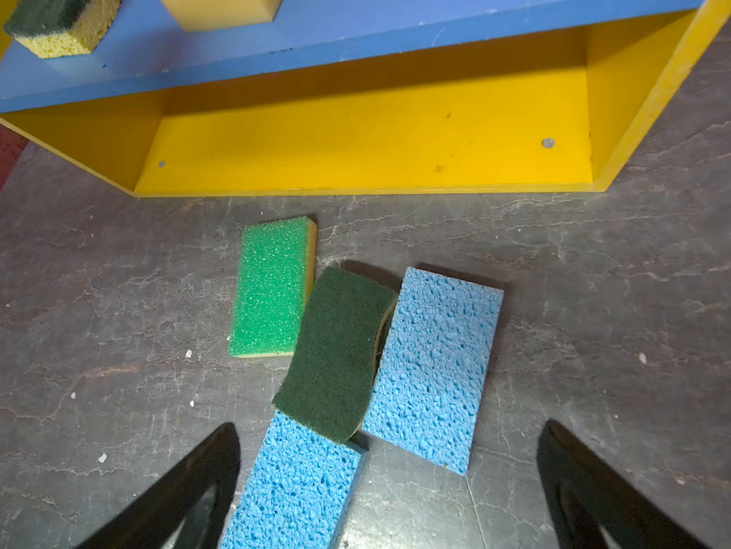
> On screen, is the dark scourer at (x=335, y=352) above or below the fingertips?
above
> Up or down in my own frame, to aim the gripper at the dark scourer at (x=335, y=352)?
down
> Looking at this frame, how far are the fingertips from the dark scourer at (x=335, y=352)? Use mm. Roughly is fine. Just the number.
143
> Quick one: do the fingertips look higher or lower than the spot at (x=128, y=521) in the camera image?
higher
